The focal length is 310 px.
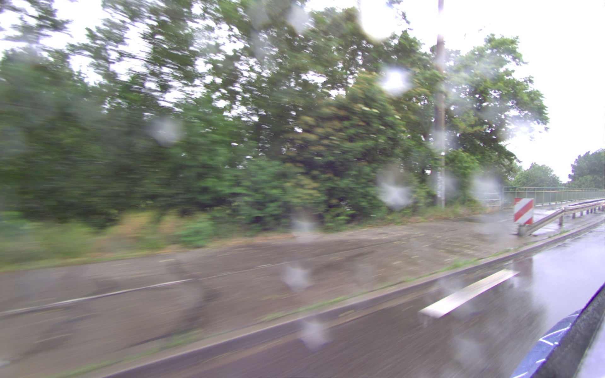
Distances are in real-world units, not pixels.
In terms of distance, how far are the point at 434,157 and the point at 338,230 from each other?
6422 millimetres

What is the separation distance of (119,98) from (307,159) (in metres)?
4.77

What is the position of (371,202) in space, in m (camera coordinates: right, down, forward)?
(2.32, 0.51, 9.98)

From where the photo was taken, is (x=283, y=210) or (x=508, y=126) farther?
(x=508, y=126)

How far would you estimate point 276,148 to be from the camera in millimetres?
12164

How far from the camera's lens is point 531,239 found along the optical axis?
29.1 ft

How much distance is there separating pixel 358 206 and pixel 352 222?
2.34ft

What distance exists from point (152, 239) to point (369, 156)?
271 inches

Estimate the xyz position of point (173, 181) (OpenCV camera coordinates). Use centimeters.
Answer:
(-305, -9, 760)

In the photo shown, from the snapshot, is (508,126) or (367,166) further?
(508,126)

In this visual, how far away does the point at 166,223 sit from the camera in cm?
691

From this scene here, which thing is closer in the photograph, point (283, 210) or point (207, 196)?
point (207, 196)

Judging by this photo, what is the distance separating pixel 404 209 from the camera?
39.7ft

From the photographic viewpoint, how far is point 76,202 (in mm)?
7950

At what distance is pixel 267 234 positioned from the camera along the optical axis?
7735mm

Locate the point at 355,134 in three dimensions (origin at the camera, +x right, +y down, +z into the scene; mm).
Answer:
(1714, -1470, 9401)

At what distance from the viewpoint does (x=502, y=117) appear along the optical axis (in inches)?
708

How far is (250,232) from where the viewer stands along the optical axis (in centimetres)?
781

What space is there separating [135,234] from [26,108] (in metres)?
3.85

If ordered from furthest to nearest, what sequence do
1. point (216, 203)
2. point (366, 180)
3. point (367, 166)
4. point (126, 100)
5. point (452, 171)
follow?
point (452, 171) → point (366, 180) → point (367, 166) → point (216, 203) → point (126, 100)

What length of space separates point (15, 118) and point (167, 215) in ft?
20.4

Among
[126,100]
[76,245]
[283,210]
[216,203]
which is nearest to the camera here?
[76,245]

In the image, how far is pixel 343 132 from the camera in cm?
891
